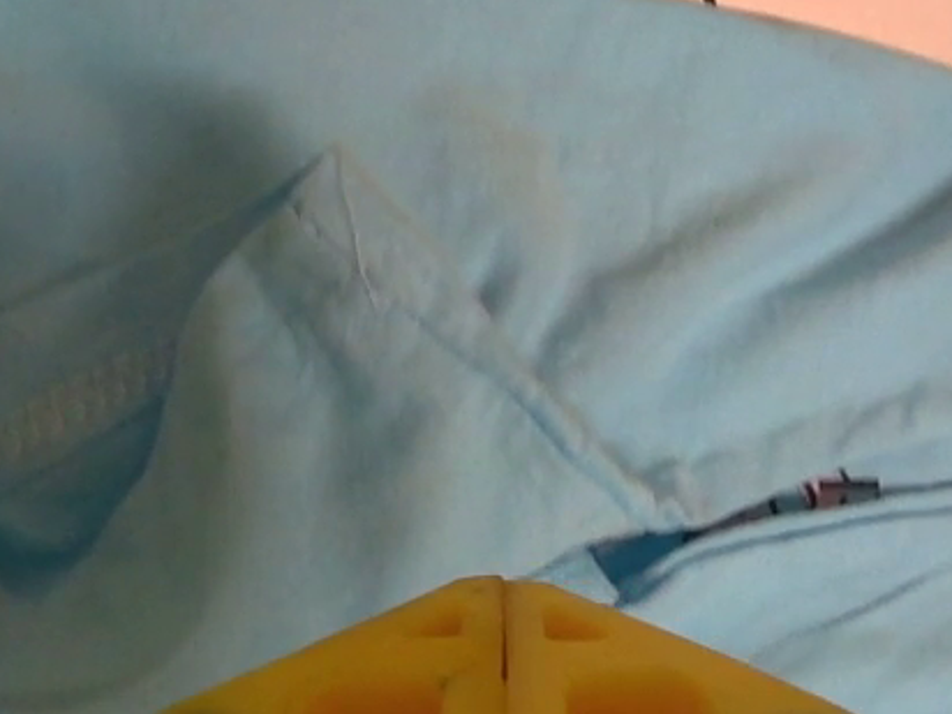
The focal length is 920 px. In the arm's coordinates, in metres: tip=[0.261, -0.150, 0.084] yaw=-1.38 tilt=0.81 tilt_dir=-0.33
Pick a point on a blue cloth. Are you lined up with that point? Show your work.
Blue cloth: pixel (246, 276)
Where the gripper would land, going straight down: (311, 576)
Offset right in the image ≈ -0.013 m
Offset up in the image ≈ 0.050 m
Image right, in the arm's axes = (cos(yaw), sin(yaw)) = (cos(-1.38), sin(-1.38)) = (0.190, -0.982)
Image up, in the arm's axes = (-sin(yaw), cos(yaw)) = (0.982, 0.190)
Move = offset right · image right + offset up · image up = -0.013 · (0.190, -0.982) + 0.050 · (0.982, 0.190) = (0.047, 0.022) m
Goal = tip + move = (0.261, -0.150) + (0.047, 0.022) = (0.308, -0.128) m
Length of the move = √(0.047² + 0.022²) = 0.052 m
Lined up (within 0.02 m)? 0.052 ≥ 0.02, so no
